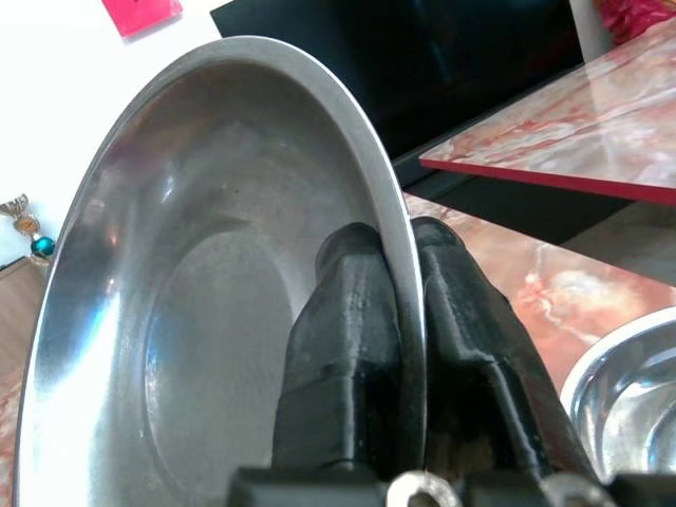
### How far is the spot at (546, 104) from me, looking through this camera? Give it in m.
0.949 m

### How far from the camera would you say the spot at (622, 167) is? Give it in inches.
17.3 in

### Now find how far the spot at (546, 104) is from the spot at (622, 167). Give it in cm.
59.0 cm

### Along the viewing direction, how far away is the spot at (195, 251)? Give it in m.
0.168 m

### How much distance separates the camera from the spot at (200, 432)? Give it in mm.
145 mm

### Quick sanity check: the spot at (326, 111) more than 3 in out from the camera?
yes

